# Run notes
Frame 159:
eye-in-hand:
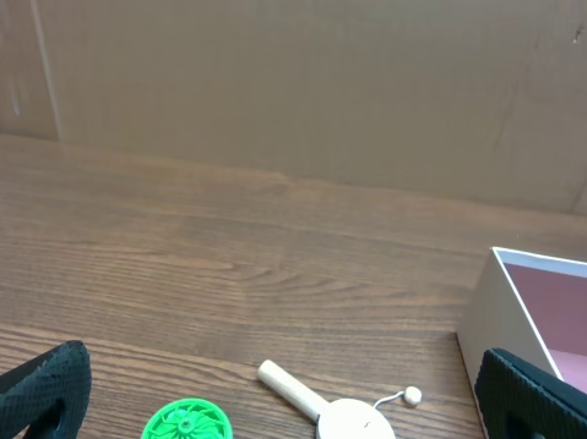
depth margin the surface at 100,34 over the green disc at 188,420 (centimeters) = 32
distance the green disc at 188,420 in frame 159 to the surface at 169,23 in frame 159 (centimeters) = 50
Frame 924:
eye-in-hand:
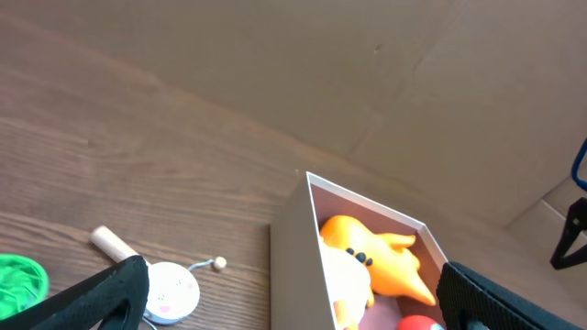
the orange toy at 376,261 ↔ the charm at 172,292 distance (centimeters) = 22
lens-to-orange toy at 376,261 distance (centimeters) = 34
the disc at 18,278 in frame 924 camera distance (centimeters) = 18
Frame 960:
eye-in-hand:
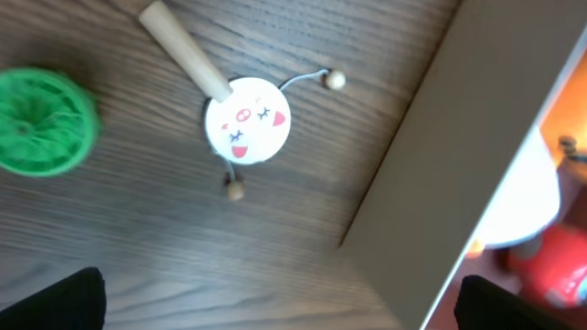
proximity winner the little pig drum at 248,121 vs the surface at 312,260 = little pig drum at 248,121
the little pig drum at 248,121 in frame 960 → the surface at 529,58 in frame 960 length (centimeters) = 14
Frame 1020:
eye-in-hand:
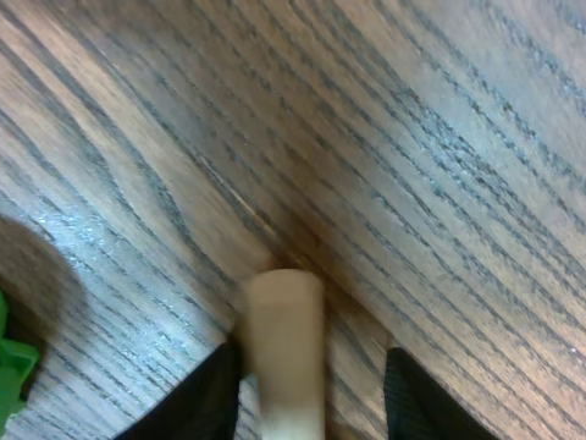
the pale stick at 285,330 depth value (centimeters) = 9
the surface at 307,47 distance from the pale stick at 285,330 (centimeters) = 6
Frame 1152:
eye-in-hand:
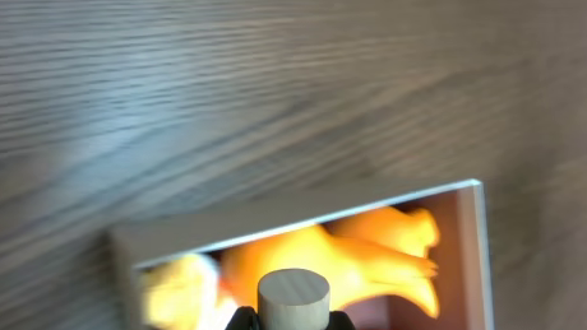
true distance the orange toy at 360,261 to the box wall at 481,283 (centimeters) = 8
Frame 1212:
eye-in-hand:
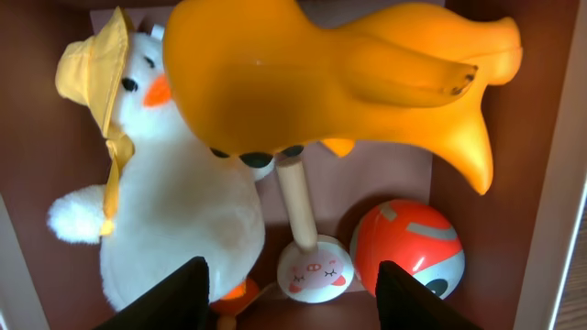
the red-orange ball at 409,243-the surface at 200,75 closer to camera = surface at 200,75
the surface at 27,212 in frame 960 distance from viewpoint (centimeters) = 20
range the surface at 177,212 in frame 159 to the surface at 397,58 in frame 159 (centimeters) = 35
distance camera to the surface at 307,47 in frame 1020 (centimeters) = 8
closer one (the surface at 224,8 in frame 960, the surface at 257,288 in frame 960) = surface at 224,8 in frame 960
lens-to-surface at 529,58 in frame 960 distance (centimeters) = 17
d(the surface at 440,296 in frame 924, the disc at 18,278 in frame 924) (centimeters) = 24
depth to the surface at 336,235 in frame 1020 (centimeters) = 9
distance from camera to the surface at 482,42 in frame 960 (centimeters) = 20
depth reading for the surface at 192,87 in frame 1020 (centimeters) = 8
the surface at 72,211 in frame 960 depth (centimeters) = 20
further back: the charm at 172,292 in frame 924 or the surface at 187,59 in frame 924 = surface at 187,59 in frame 924
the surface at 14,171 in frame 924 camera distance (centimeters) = 26
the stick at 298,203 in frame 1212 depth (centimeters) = 18
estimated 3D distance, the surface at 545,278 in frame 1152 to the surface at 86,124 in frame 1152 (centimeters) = 45
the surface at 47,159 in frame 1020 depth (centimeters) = 8
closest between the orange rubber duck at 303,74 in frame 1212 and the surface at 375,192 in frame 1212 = orange rubber duck at 303,74 in frame 1212
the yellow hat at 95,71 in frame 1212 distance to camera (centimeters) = 12
